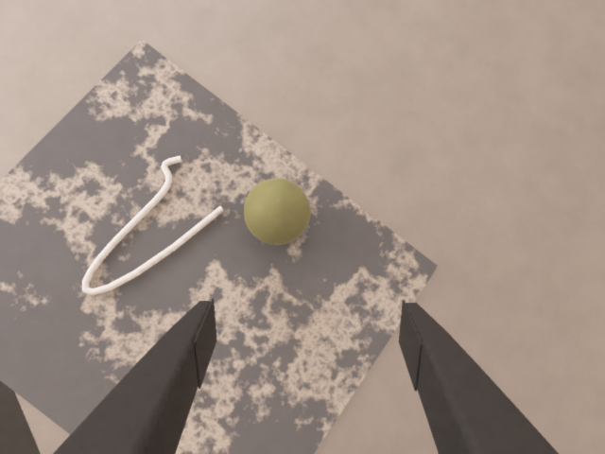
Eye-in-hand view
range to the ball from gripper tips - 247 mm.
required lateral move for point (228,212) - Left.
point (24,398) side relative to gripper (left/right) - Left.
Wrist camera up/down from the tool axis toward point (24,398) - Down.
